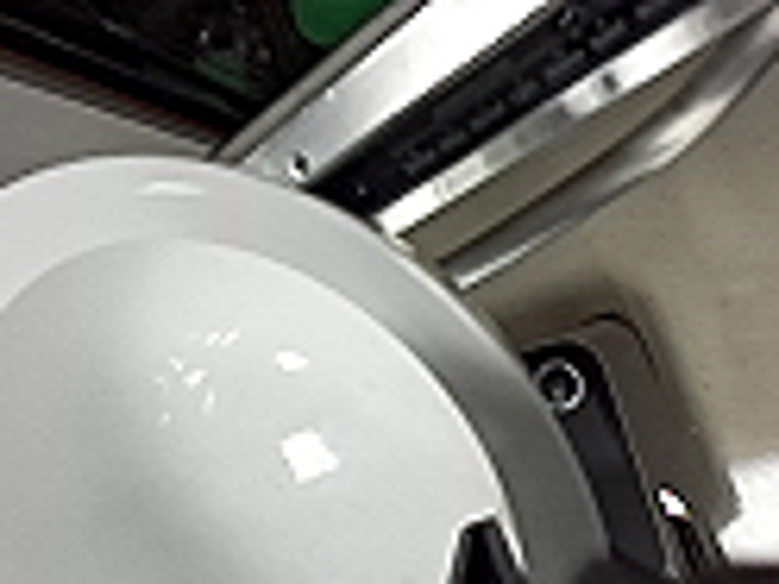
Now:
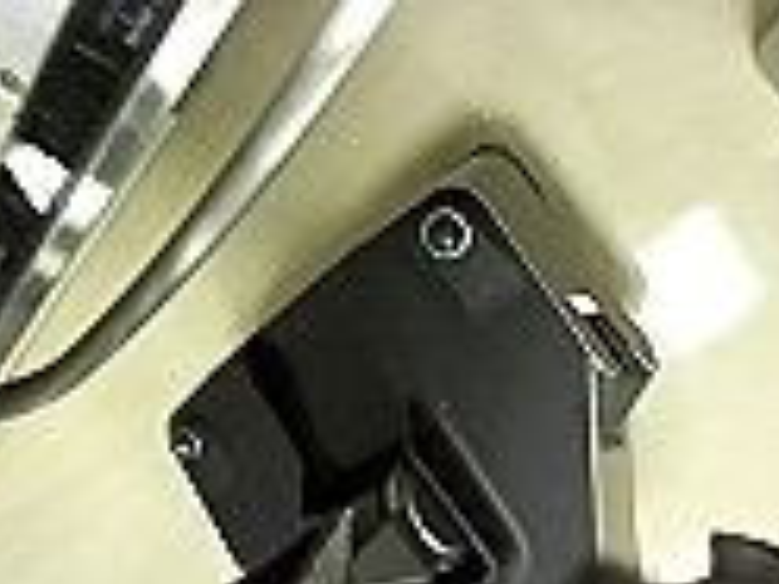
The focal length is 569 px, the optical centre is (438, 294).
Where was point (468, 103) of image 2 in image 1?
[607, 270]
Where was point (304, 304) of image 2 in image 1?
hidden
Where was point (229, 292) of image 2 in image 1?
hidden
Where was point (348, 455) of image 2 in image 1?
hidden
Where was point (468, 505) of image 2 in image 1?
out of view
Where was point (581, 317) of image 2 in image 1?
[667, 515]
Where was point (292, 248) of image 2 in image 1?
hidden
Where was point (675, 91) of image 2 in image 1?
out of view
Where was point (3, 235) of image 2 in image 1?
moved
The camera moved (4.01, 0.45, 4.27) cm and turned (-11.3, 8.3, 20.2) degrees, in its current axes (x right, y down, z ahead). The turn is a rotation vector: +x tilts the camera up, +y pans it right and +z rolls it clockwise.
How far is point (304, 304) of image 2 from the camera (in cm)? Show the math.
Match in image 1: hidden, so can't triangulate
Estimated depth ~ 77.4 cm
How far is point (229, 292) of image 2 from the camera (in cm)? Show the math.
Match in image 1: hidden, so can't triangulate
Estimated depth ~ 110.4 cm
